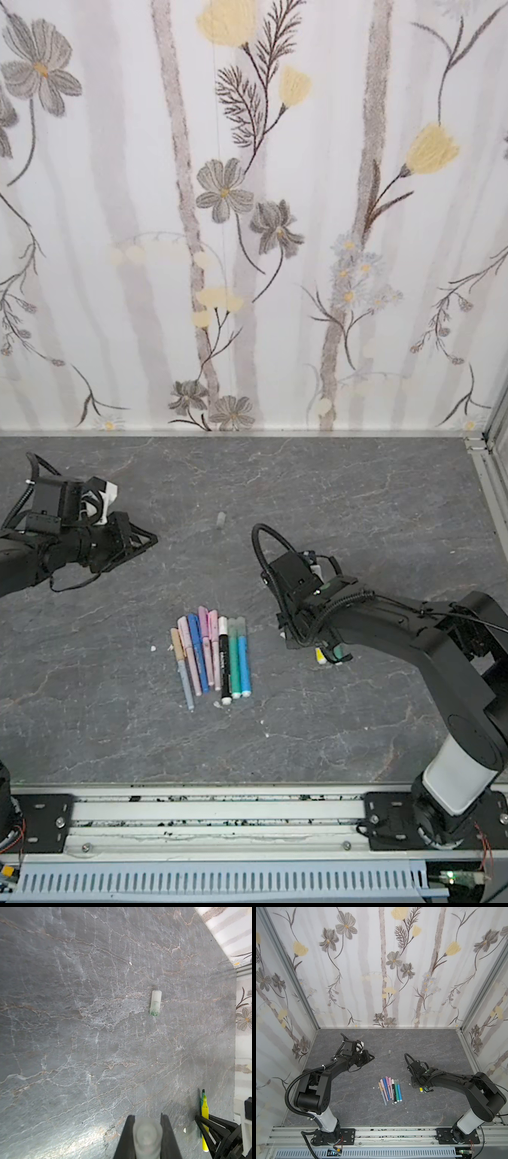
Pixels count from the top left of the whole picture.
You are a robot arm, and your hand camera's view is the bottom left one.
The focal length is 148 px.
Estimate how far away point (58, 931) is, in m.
0.140
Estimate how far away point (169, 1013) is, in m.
0.274
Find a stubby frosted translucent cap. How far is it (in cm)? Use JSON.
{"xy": [147, 1135], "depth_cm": 7.4}
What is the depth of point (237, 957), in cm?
61.6
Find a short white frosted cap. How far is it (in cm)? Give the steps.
Location: (155, 1003)
Edge pixels: (153, 1015), (157, 990)
Size in the image = √((157 - 153)² + (1015 - 990)²) = 25 px
Actual size ≈ 3.8 cm
Depth = focal length × actual size / size in the image = 148 × 3.8 / 25 = 22.5 cm
